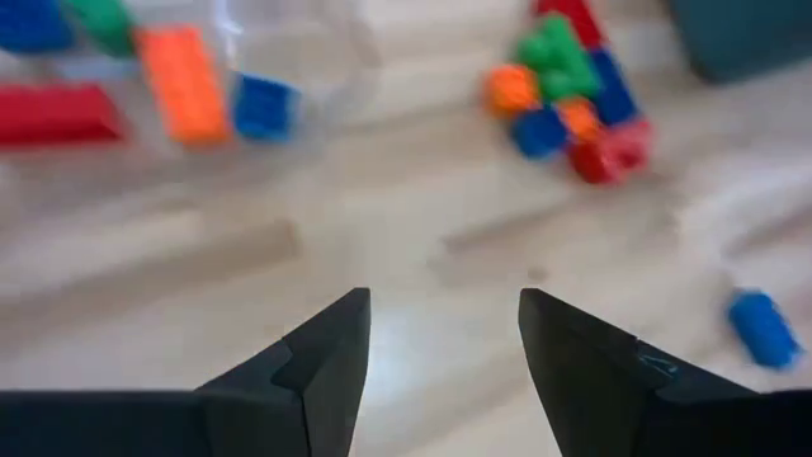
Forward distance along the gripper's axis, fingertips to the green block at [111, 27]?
142 millimeters
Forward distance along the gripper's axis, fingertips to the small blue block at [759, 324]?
211 millimeters
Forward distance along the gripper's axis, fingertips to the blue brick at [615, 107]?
247 millimeters
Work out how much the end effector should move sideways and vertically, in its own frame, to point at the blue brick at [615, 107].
155 millimeters right, 38 millimeters up
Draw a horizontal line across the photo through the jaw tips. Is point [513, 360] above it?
no
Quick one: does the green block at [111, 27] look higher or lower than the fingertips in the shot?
higher
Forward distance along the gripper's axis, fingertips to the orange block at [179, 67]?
151 millimeters
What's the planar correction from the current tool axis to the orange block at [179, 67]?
141 millimeters left, 64 millimeters up
